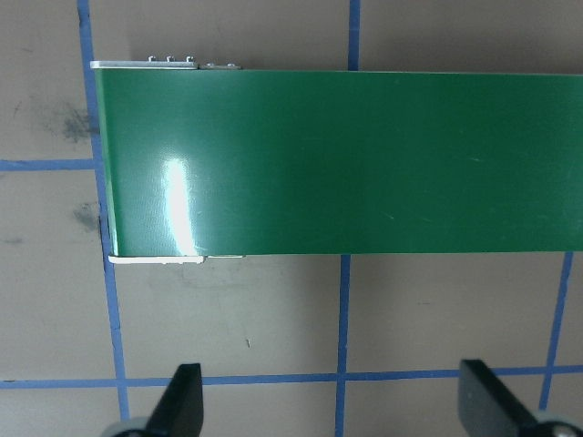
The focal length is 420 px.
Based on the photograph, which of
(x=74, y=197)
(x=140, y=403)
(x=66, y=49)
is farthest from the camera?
(x=140, y=403)

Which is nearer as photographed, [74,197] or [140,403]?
[74,197]

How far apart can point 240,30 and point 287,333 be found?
30.6cm

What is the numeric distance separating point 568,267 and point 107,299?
492 millimetres

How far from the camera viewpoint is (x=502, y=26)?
39.5 cm

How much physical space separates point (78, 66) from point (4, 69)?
67 millimetres

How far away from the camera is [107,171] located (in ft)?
1.11

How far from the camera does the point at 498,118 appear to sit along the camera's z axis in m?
0.35

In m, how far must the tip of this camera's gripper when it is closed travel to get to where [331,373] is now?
0.33

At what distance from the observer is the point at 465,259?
0.45 meters

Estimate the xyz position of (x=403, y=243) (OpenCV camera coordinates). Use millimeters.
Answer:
(92, 22, 362)

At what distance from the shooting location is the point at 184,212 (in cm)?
34.7

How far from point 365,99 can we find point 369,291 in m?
0.21

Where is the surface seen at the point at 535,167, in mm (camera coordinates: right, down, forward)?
(204, -42, 358)

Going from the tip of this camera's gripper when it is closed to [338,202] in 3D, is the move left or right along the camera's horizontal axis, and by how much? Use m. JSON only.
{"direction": "right", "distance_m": 0.024}

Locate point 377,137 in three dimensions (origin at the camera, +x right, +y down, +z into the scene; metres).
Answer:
(0.067, -0.065, 0.344)

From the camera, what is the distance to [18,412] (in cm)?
45.8

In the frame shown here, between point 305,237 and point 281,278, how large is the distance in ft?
0.32

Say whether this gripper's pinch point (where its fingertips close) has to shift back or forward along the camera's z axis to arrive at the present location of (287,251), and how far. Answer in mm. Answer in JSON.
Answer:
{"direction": "forward", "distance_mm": 196}

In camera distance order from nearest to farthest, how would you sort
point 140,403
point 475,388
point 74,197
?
point 475,388, point 74,197, point 140,403

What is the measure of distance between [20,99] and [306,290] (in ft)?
1.08

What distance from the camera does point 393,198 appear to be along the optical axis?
1.164 ft

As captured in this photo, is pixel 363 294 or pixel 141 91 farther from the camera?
pixel 363 294

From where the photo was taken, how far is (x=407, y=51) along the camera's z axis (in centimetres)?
39.4

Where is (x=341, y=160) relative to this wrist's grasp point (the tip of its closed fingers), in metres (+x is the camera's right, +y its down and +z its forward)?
(0.026, -0.105, 0.186)

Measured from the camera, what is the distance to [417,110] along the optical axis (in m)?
0.34

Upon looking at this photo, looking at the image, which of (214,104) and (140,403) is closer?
(214,104)
